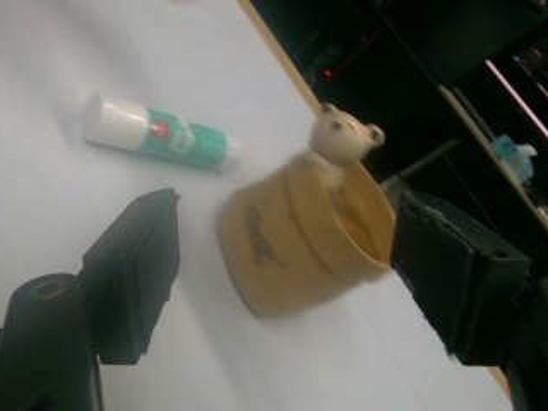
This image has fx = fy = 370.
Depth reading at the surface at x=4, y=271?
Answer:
Seen from the camera, the surface at x=4, y=271 lies at a depth of 132 mm.
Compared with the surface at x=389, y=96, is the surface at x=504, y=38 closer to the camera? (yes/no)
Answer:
yes
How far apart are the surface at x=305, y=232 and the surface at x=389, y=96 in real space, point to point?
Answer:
Measured point to point, the surface at x=305, y=232 and the surface at x=389, y=96 are 1613 mm apart.
